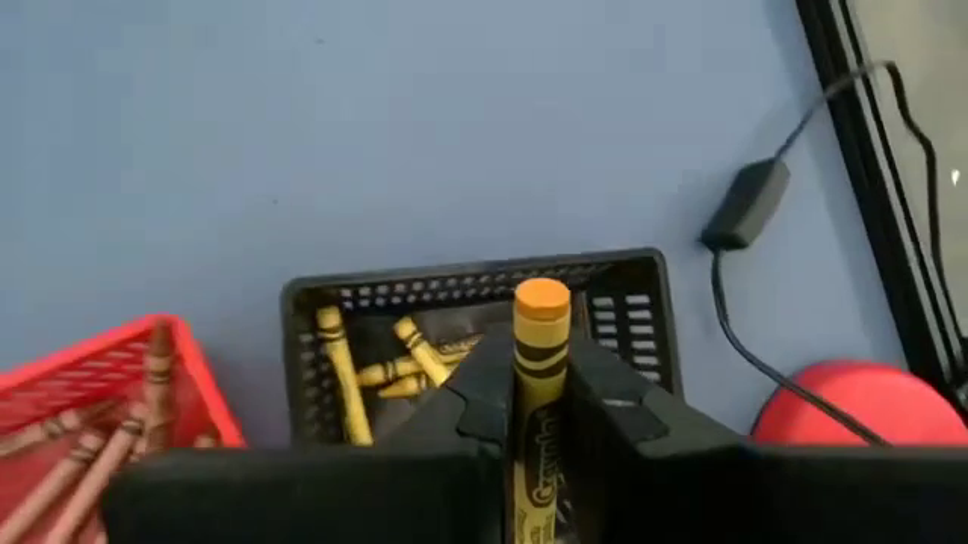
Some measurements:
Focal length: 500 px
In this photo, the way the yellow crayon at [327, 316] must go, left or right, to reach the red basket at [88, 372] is left.
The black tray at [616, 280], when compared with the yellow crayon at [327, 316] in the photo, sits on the right.
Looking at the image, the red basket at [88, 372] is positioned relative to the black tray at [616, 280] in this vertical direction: down.
